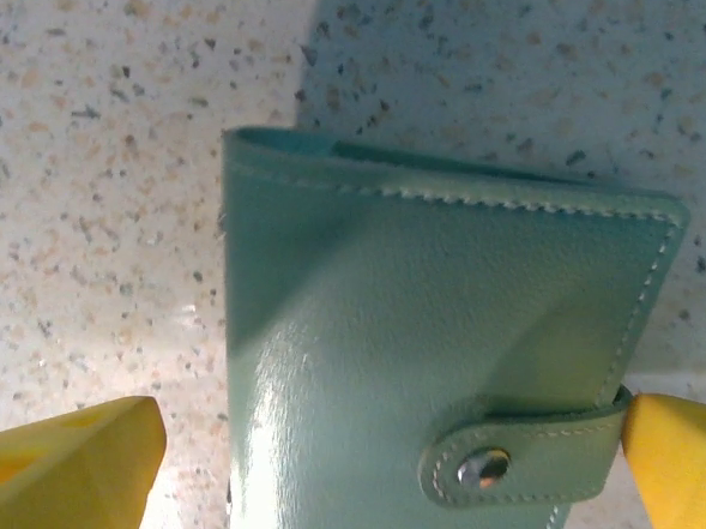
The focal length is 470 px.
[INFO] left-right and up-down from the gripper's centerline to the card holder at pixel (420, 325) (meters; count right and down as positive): (0.004, -0.030)
